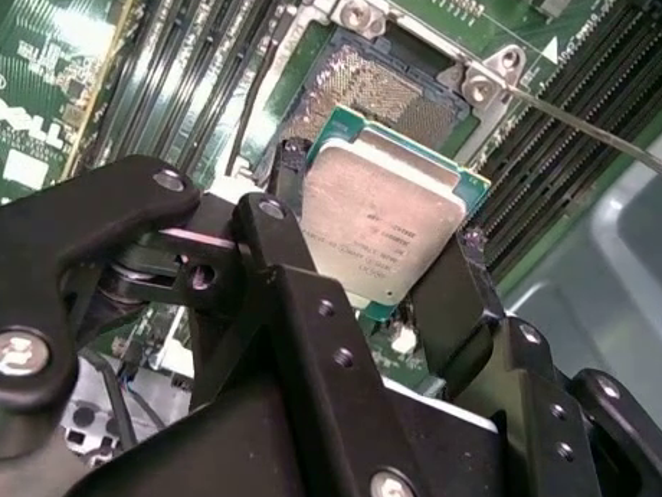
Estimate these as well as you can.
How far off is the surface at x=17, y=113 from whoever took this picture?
Around 18 cm
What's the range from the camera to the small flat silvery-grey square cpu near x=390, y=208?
Around 15 cm
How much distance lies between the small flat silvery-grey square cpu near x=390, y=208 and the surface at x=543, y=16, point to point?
Around 8 cm
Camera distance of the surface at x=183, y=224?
Around 11 cm
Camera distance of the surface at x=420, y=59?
Around 18 cm
